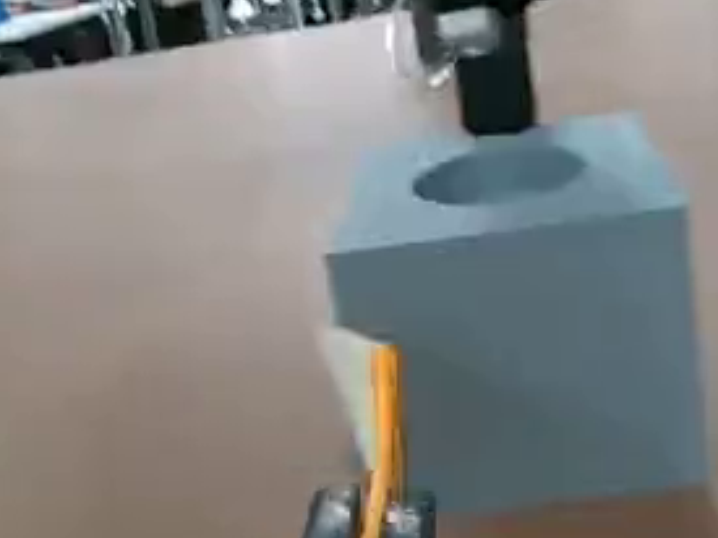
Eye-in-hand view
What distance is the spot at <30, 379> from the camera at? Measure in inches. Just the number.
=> 16.6
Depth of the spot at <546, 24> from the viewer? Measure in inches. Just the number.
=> 41.9
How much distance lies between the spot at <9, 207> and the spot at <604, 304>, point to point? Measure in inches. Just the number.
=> 21.7
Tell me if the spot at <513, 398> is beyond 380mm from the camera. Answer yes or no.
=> No
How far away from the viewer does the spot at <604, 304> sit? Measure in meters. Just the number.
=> 0.247
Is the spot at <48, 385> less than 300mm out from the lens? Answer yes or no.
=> No
